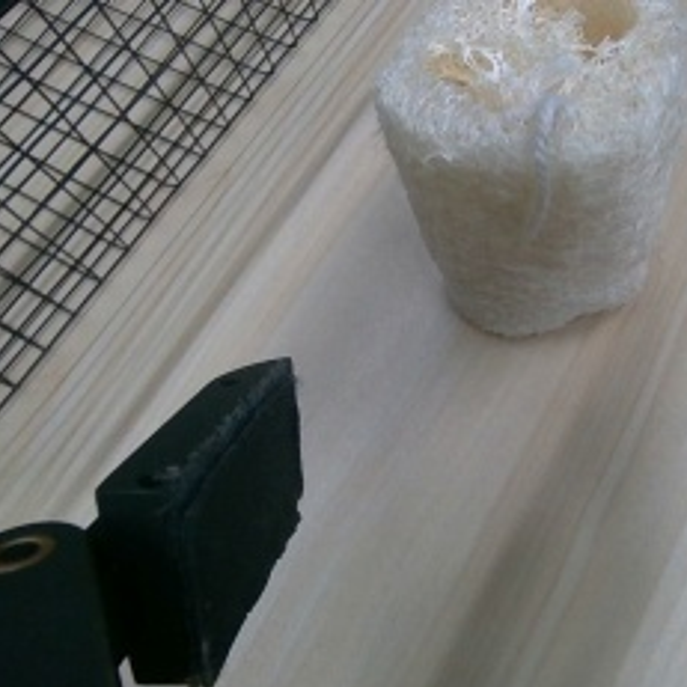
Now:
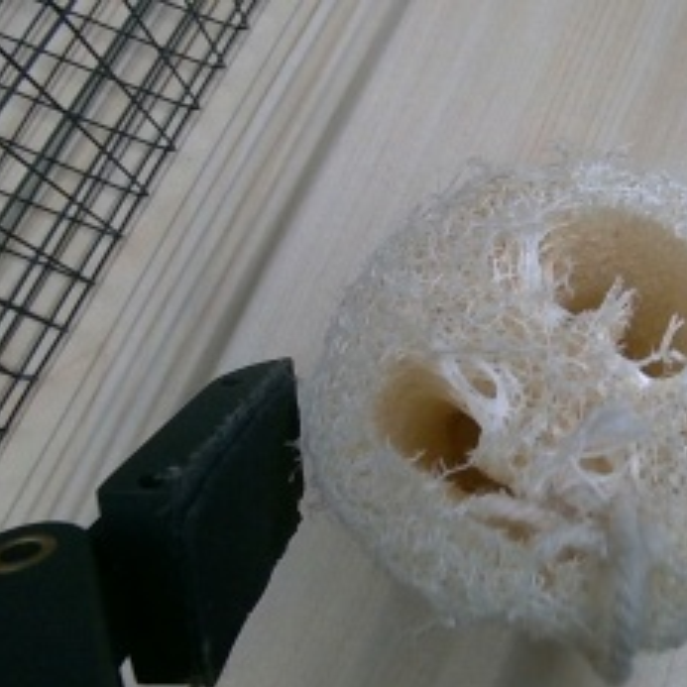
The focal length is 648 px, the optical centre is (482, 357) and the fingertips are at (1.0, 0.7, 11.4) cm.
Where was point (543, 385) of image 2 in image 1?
[520, 57]
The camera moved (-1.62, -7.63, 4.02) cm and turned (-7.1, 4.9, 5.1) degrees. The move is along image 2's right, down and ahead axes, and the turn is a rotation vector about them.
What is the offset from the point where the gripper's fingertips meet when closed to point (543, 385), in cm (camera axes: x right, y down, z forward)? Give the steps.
Match in image 1: (520, 57)
Lens distortion: small
Corrected for the turn = (520, 57) rotated by (7.1, -4.9, -5.1) degrees = (433, -47)
Disparity in y = -47 − 385 = -432 px
Pixels from centre = -47 − 357 = -404 px
Depth = (focal length × move down − pixels from centre × move ahead) ÷ disparity = (648 × (-7.63) − (-404) × 4.02) ÷ (-432) = (-4944.24 − (-1624.08)) ÷ (-432) = -3320.16 ÷ (-432) = 7.7 cm
Right of the camera = (x − centre x) × depth ÷ focal length = (543 − 482) × 7.7 ÷ 648 = 0.7 cm
Down from the camera = (y − centre y) × depth ÷ focal length = (385 − 357) × 7.7 ÷ 648 = 0.3 cm
From the fingertips = (right, down, depth) − fingertips = (0.7, 0.3, 7.7) − (1.0, 0.7, 11.4) = (-0.3, -0.4, -3.7) cm
Is that point where the fingertips would close? maybe
